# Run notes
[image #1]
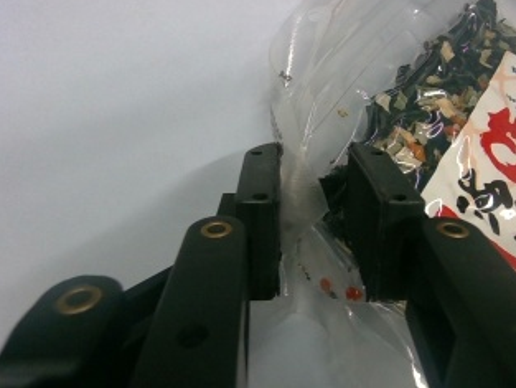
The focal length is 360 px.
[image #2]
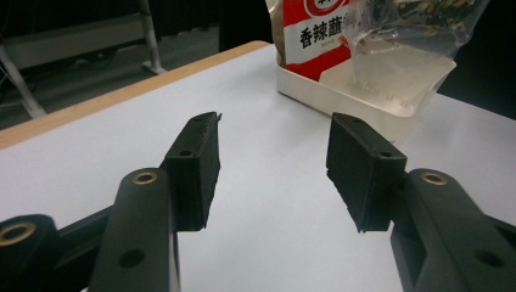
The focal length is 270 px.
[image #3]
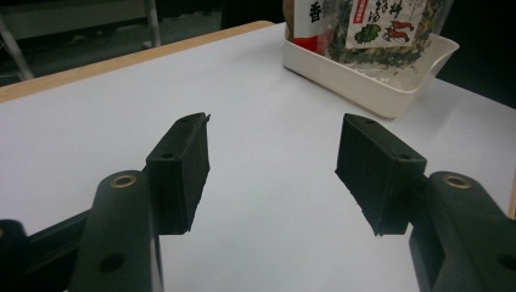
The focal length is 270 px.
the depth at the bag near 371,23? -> ~0.384 m
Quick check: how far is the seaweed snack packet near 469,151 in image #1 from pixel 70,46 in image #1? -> ~0.132 m
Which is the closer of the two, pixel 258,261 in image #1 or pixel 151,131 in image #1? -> pixel 258,261 in image #1
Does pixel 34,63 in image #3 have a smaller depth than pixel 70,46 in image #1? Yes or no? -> no
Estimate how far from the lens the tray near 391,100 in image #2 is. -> ~0.442 m
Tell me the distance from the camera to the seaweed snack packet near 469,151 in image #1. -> ~0.109 m
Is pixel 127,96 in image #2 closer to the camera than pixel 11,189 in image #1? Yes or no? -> no
